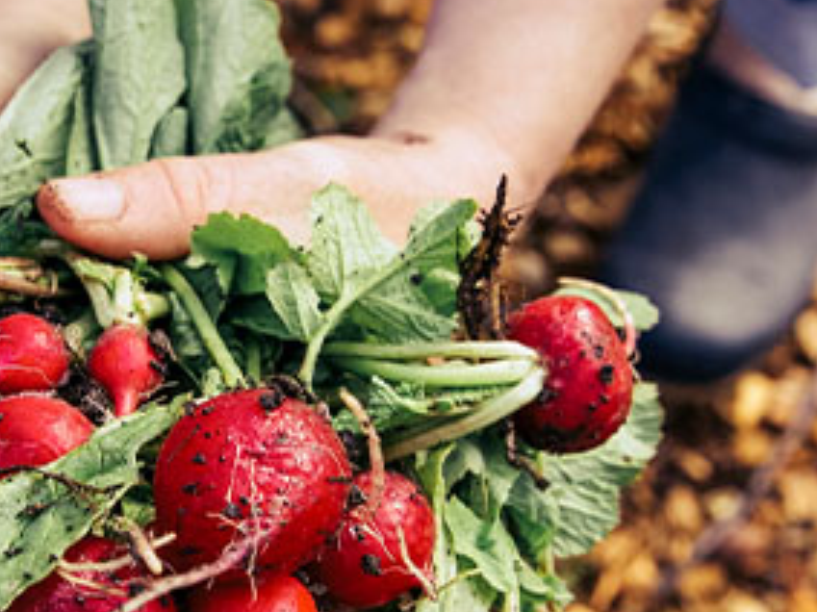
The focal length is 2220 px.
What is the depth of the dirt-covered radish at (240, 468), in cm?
39.7
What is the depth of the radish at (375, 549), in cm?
41.9
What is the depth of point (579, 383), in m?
0.43
